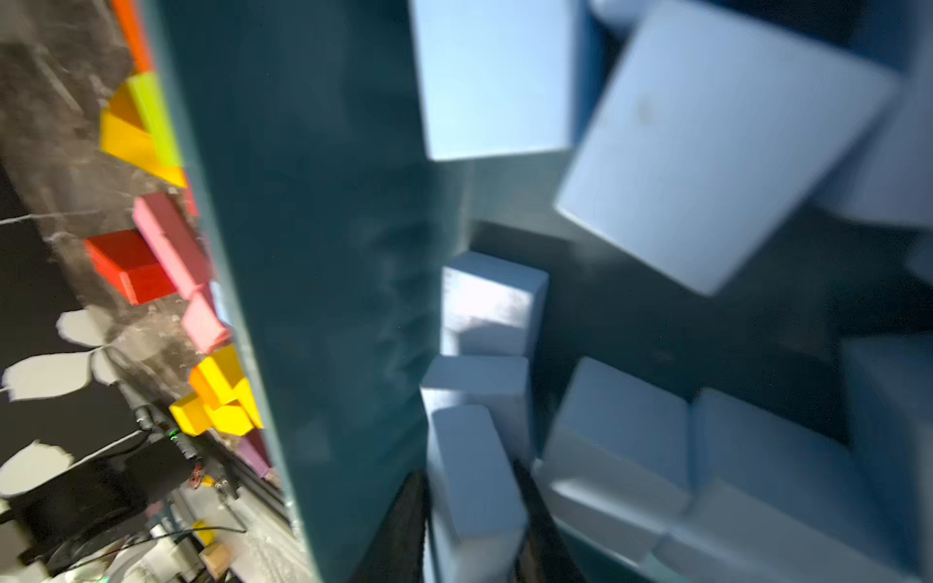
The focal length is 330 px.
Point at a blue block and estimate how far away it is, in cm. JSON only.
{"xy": [507, 57], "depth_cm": 5.5}
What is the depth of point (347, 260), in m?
0.08
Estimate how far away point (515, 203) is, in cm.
9.3
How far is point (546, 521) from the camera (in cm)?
7.2
